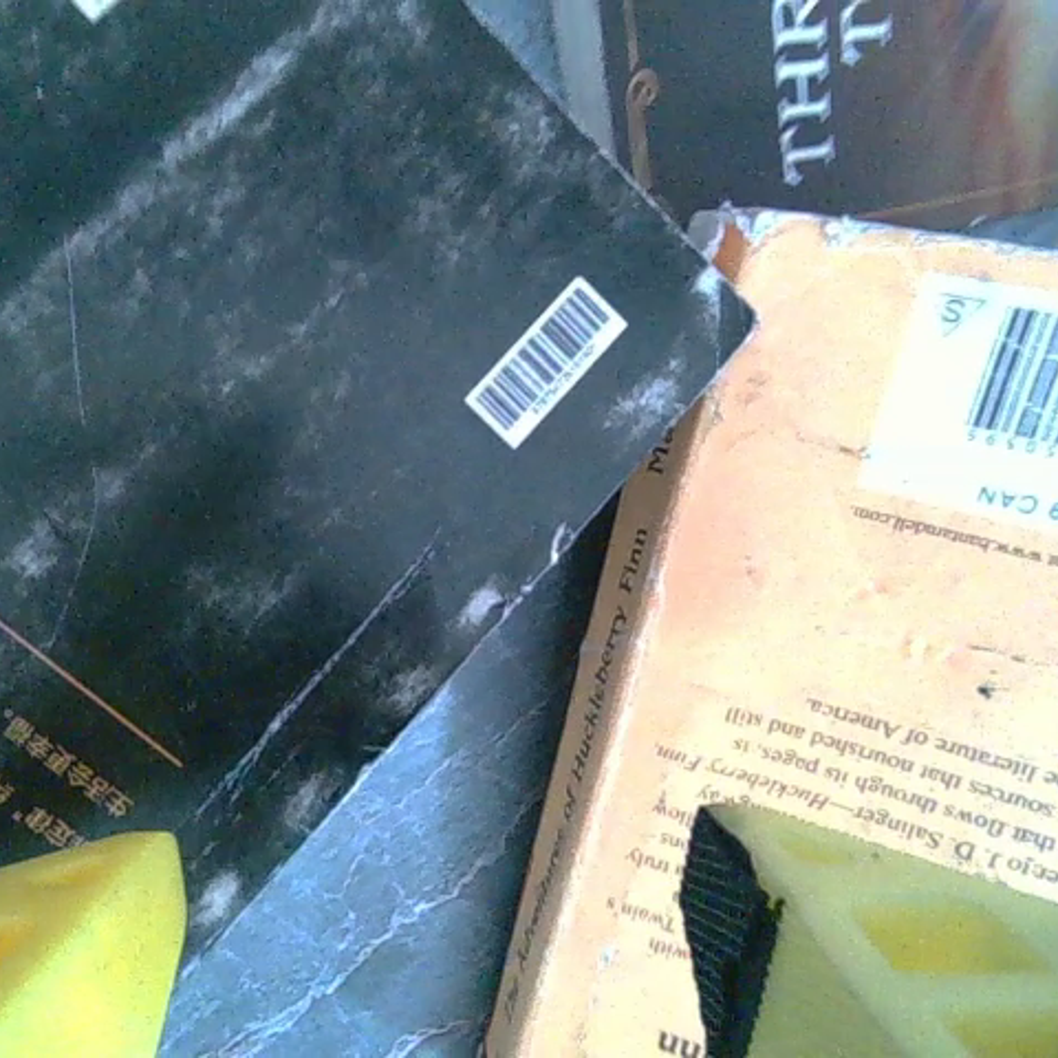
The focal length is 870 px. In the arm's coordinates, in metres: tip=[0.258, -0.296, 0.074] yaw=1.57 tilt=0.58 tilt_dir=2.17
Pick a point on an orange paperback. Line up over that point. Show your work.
Orange paperback: pixel (851, 618)
Going straight down, the gripper lands at: (317, 743)
Offset right in the image ≈ 0.079 m
Offset up in the image ≈ 0.014 m
Image right, in the arm's axes = (cos(yaw), sin(yaw)) = (cos(1.57), sin(1.57)) = (0.001, 1.000)
Image up, in the arm's axes = (-sin(yaw), cos(yaw)) = (-1.000, 0.001)
Move = offset right * image right + offset up * image up = 0.079 * (0.001, 1.000) + 0.014 * (-1.000, 0.001) = (-0.014, 0.079) m
Goal = tip + move = (0.258, -0.296) + (-0.014, 0.079) = (0.244, -0.217) m
Length of the move = sqrt((-0.014)^2 + 0.079^2) = 0.080 m
Lined up before the move (within 0.02 m)? 0.080 >= 0.02, so no
